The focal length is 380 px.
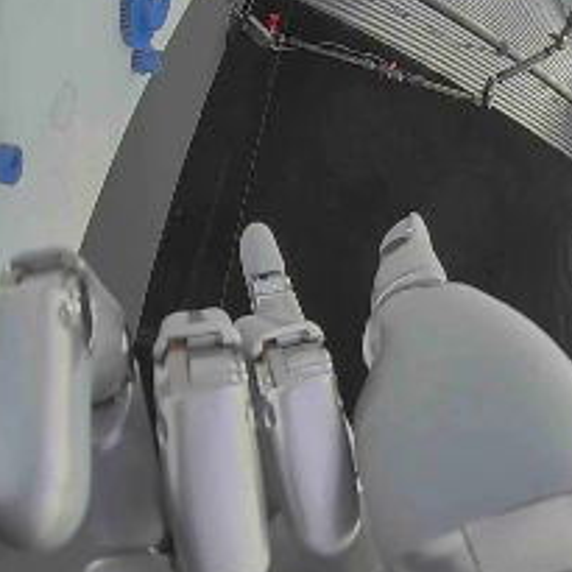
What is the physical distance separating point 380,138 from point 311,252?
33.7cm

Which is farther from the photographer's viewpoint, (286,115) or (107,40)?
(286,115)

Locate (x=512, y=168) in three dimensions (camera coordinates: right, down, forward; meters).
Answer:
(0.731, -0.314, 1.052)

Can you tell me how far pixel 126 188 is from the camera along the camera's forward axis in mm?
362

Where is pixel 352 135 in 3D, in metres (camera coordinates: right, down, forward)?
(0.173, -0.327, 0.972)

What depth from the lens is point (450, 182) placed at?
1003mm

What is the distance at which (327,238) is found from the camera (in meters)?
0.92

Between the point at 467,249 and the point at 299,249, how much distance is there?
48.9cm

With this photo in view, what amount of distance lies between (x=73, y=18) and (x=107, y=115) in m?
0.09

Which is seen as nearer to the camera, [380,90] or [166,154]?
[166,154]

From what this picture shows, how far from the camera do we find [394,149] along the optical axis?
3.242 feet

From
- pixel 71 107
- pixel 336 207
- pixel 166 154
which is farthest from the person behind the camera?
pixel 336 207

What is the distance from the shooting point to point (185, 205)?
0.89 meters

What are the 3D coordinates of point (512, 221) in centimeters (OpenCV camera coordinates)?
(70.6, -16.3, 102.7)

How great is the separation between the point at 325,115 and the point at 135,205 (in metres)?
0.69

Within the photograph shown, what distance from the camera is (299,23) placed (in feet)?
3.15

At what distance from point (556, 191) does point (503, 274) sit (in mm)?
401

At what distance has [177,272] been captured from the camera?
2.876 ft

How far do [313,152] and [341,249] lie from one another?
218 millimetres

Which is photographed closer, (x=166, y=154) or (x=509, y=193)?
(x=166, y=154)

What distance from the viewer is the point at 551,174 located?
1.08 metres

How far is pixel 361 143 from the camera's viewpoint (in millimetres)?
973

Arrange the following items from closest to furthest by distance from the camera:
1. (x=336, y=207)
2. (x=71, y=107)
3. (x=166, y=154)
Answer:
(x=71, y=107), (x=166, y=154), (x=336, y=207)
